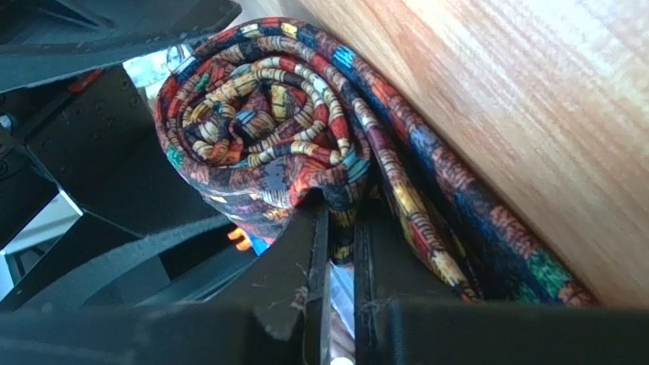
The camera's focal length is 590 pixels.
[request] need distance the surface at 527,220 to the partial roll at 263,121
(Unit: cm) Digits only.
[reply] 6.9
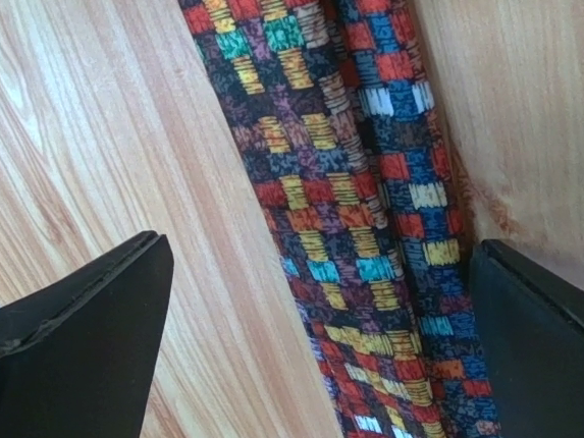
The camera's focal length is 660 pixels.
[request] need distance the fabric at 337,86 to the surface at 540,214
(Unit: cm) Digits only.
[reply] 5.2
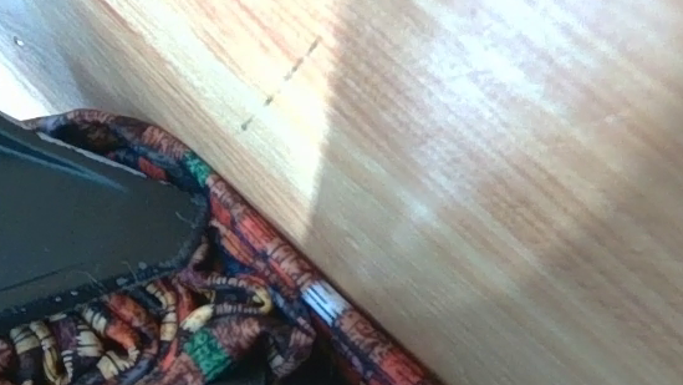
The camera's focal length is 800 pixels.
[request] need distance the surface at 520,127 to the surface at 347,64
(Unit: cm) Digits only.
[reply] 1.8
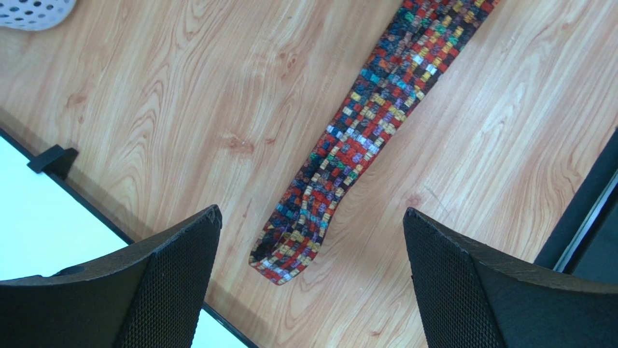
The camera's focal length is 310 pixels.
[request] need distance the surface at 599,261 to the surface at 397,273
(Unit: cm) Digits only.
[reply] 16.7
